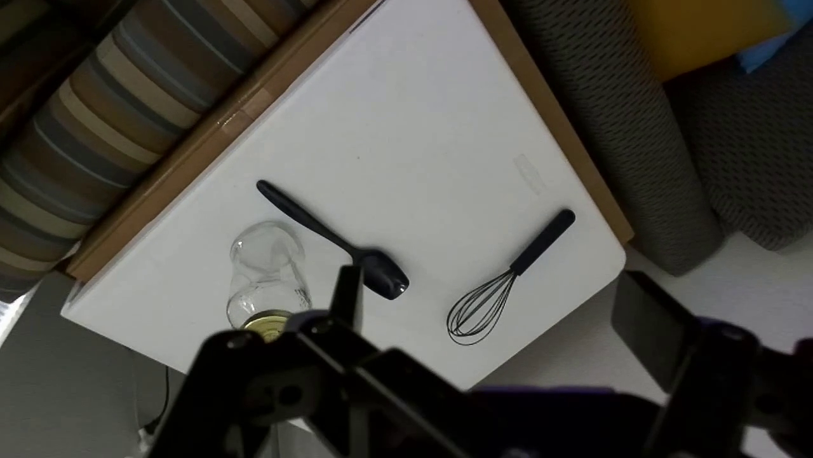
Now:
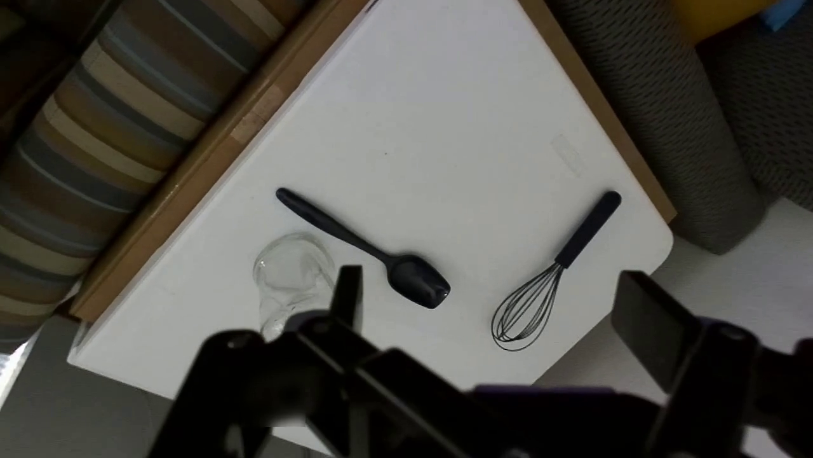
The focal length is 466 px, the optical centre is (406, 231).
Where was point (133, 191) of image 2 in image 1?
[131, 170]
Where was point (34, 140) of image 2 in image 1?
[48, 116]
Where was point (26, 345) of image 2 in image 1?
[25, 296]
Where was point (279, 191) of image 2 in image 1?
[260, 182]
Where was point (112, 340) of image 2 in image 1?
[102, 298]
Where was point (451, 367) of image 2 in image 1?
hidden
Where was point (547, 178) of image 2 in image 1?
[508, 192]
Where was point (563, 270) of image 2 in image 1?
[515, 276]
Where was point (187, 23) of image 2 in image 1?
[190, 28]
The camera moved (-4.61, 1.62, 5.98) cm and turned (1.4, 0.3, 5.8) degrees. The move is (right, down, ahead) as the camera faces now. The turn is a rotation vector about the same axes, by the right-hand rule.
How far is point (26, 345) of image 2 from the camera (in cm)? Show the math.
In image 1: (25, 296)
Lens distortion: small
Corrected for the turn = (25, 296) rotated by (-1.4, -0.3, -5.8) degrees = (28, 347)
Parallax in x = 28 - 26 = 2 px, too small to triangulate
Estimated depth ~ 97.3 cm
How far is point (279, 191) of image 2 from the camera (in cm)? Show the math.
In image 1: (260, 182)
Lens distortion: small
Corrected for the turn = (260, 182) rotated by (-1.4, -0.3, -5.8) degrees = (254, 209)
Parallax in x = 254 - 279 = -25 px
Pixels from centre = 254 - 406 = -152 px
Depth = (focal length * move right - pixels from centre * move ahead) / parallax = (466 * (-4.61) - (-152) * 5.98) / (-25) = (-2148.26 - (-908.96)) / (-25) = -1239.3 / (-25) = 49.6 cm
